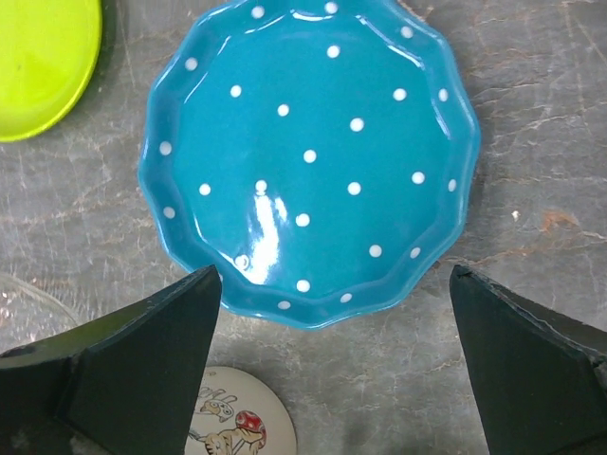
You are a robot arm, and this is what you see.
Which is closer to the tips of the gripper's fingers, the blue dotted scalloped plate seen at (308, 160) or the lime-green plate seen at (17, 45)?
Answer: the blue dotted scalloped plate
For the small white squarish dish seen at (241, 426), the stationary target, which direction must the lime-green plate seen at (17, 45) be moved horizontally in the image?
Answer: right
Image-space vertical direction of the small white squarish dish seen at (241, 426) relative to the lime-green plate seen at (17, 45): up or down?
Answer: down
